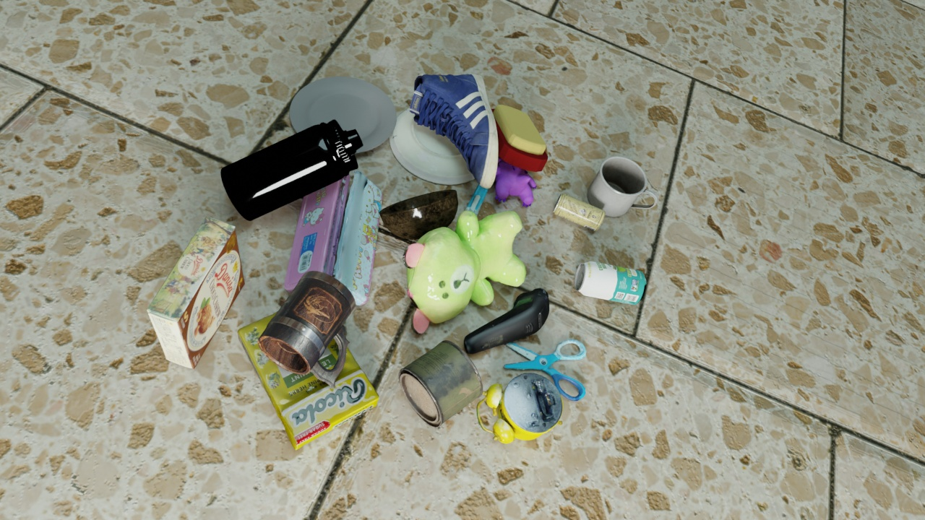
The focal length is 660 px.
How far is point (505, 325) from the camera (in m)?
0.946
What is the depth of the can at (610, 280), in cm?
103.8
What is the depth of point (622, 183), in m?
1.099
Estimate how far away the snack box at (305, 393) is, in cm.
87.0
